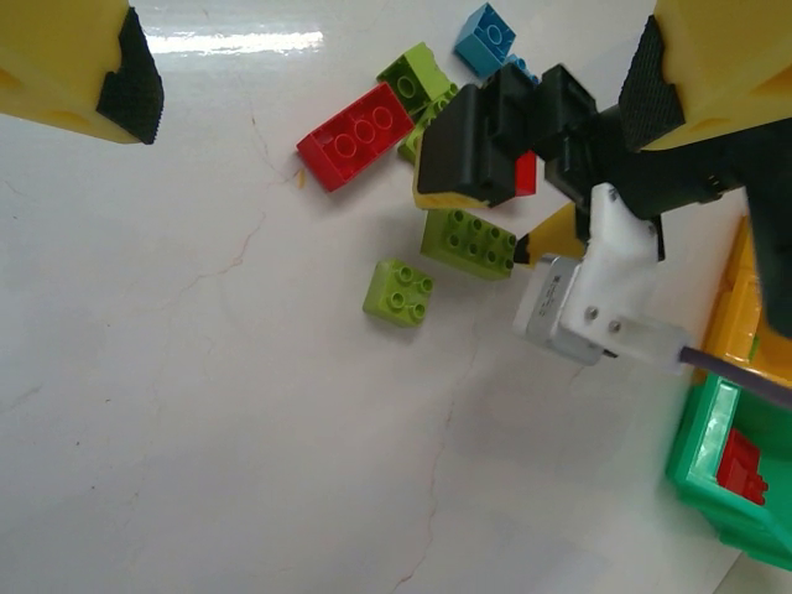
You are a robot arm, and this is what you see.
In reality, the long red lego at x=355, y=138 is 3 cm wide.
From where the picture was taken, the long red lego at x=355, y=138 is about 27 cm away.
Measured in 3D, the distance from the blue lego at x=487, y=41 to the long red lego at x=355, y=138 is 14 cm.
